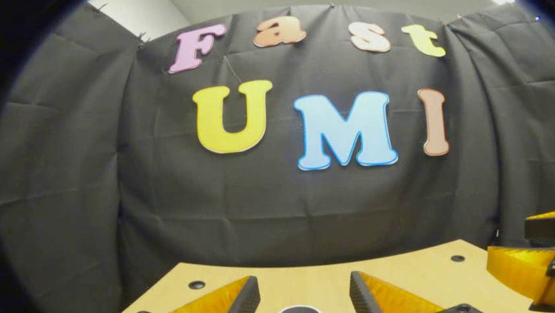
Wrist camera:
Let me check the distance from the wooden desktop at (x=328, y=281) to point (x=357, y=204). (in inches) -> Straight-line distance, the wooden desktop at (x=328, y=281) to point (x=357, y=204): 14.0 inches.
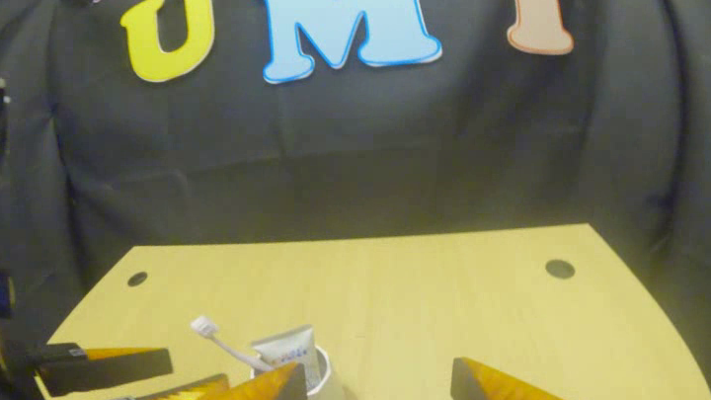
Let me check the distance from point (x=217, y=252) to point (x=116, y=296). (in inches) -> Straight-line distance, point (x=217, y=252) to point (x=116, y=296): 10.8 inches.
